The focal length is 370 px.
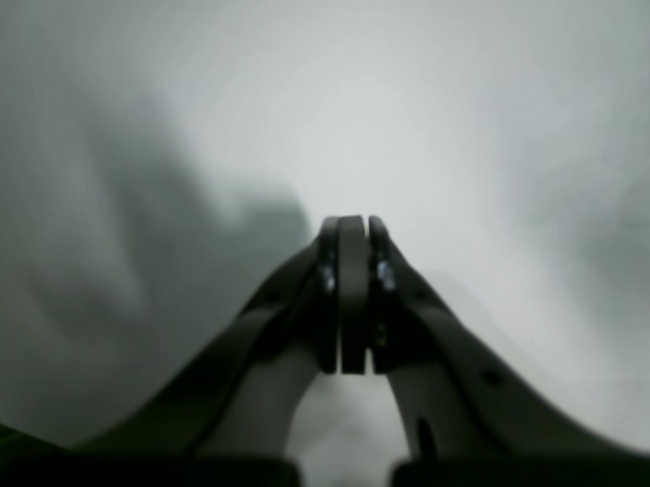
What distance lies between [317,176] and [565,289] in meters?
0.112

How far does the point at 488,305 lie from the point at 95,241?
0.223 meters

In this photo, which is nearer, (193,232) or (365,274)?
(365,274)

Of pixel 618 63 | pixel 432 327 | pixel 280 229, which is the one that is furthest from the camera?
pixel 280 229

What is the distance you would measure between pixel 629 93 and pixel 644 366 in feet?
0.320

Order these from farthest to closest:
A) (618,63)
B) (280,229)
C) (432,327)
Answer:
(280,229), (618,63), (432,327)

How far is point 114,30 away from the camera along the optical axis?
22.5 centimetres

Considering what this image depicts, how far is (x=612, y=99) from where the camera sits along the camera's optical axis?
4.91 inches

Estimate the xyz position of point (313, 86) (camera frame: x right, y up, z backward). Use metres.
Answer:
(-0.005, 0.072, -0.171)

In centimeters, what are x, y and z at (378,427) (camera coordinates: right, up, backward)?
(2.4, -8.1, -16.0)

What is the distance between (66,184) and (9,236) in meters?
0.066

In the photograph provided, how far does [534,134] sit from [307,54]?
106 mm

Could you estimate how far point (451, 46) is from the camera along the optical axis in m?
0.146

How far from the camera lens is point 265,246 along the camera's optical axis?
18.2cm

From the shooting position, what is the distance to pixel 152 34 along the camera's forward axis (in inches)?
8.36

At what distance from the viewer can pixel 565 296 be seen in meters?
0.131

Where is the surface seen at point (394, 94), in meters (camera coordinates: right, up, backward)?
(0.030, 0.063, -0.155)

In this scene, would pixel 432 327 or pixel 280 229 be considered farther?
pixel 280 229

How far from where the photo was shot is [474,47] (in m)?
0.143

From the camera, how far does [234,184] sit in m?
0.189

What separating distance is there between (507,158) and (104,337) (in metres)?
0.239

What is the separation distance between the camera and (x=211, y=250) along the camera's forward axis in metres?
0.195
